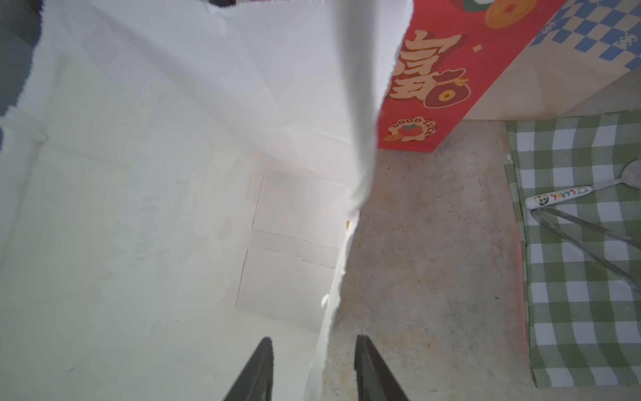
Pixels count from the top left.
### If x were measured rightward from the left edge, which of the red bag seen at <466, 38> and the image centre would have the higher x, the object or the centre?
The object

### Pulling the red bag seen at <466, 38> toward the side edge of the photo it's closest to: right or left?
Right

